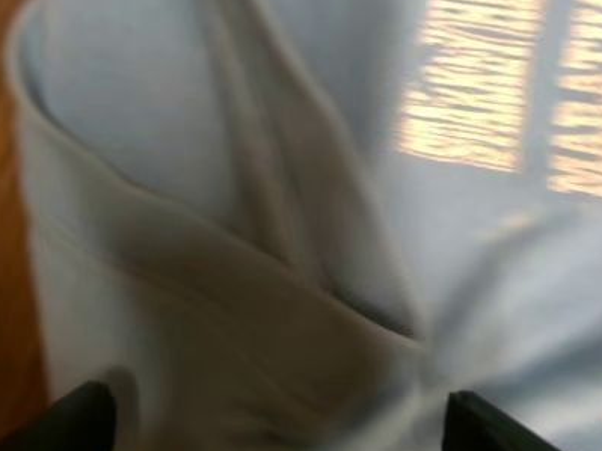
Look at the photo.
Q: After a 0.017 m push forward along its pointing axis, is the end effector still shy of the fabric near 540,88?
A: Yes
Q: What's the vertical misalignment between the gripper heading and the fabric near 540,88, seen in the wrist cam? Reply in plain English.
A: Offset is 0.055 m up.
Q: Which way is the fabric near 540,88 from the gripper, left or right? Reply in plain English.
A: It's right for the fabric near 540,88.
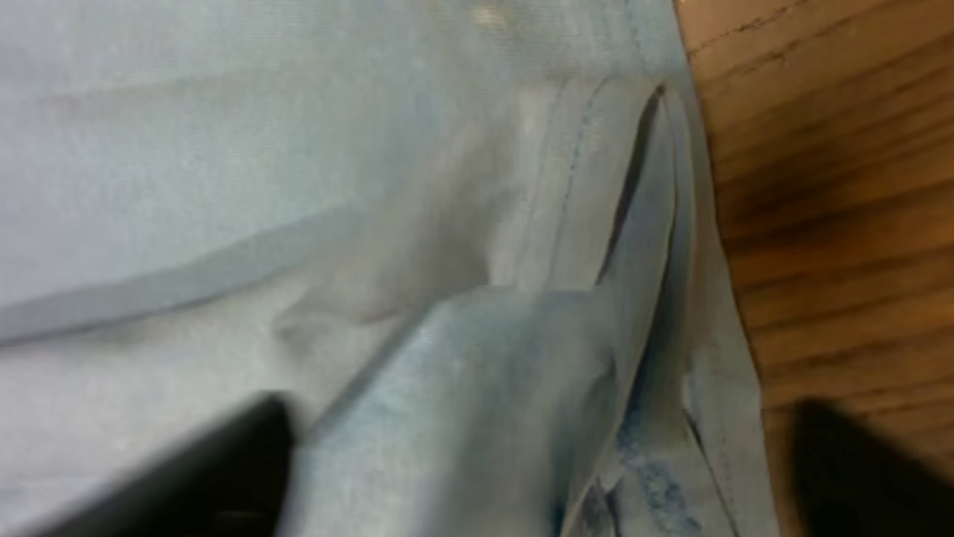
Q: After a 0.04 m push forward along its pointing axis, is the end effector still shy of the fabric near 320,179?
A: Yes
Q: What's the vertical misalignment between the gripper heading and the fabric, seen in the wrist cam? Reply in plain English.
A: Offset is 0.012 m up.
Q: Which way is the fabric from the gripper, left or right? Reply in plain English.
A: It's left for the fabric.
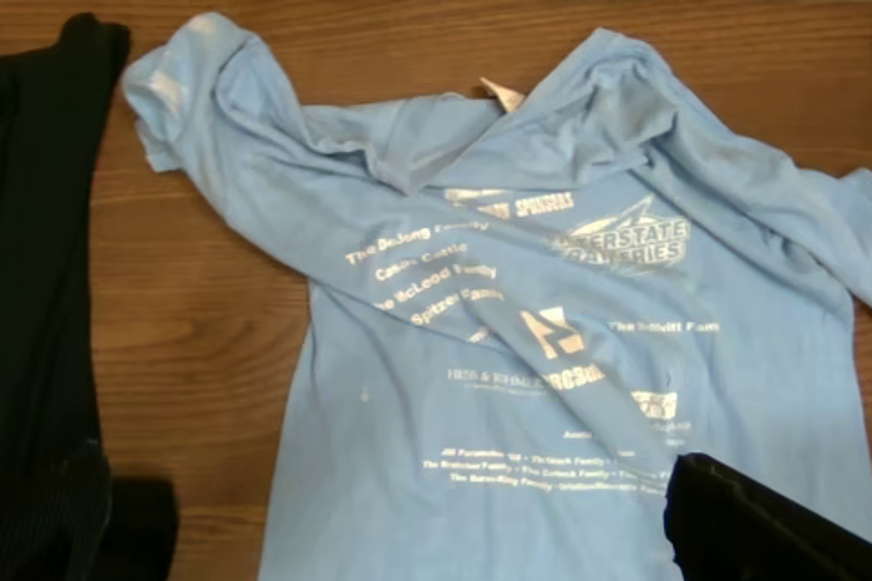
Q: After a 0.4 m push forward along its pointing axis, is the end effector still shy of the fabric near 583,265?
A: No
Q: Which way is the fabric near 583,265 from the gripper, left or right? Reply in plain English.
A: It's right for the fabric near 583,265.
